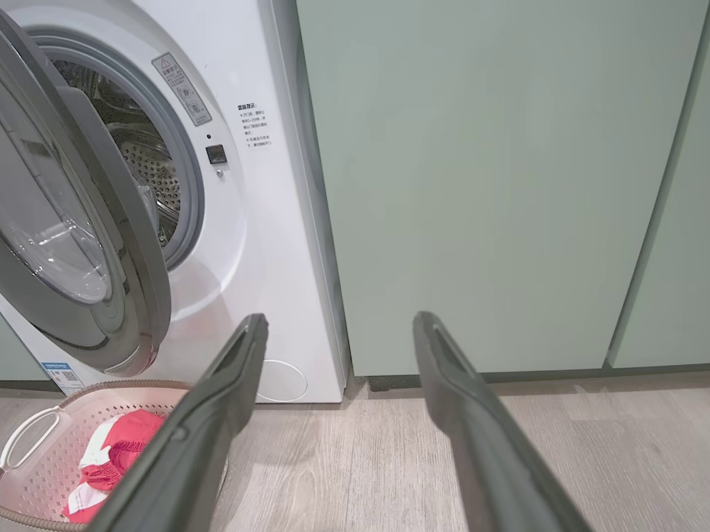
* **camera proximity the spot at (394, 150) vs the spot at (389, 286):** the spot at (394, 150)
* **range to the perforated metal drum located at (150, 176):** 510 millimetres
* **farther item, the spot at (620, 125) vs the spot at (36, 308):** the spot at (36, 308)
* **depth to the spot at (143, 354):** 404 millimetres
